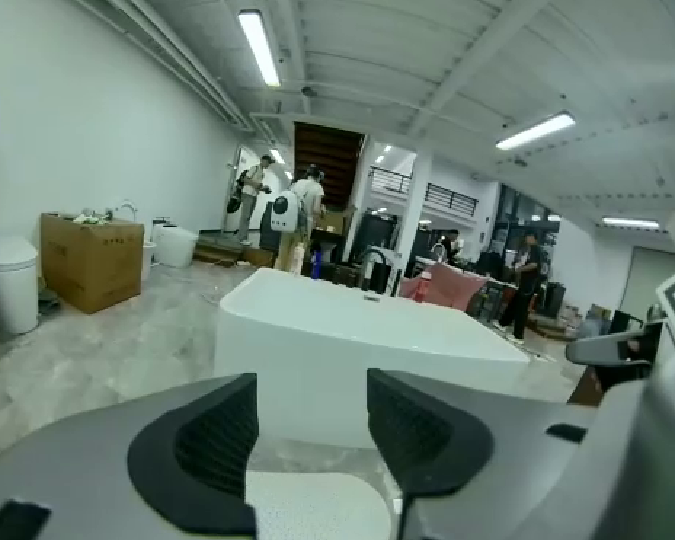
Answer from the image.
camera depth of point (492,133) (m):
2.61
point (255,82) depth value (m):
2.47
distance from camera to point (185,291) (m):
1.88
